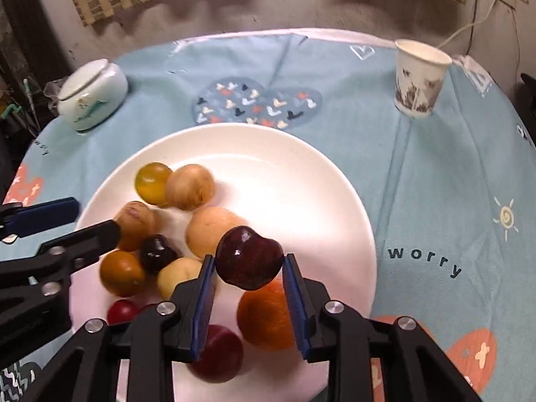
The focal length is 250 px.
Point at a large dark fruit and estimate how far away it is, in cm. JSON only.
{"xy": [248, 258], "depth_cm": 10.6}
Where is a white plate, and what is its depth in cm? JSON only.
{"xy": [272, 179], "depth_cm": 21.0}
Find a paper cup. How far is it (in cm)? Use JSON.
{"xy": [421, 65], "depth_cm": 18.2}
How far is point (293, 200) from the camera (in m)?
0.20
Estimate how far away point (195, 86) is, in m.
0.33
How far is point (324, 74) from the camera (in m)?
0.29
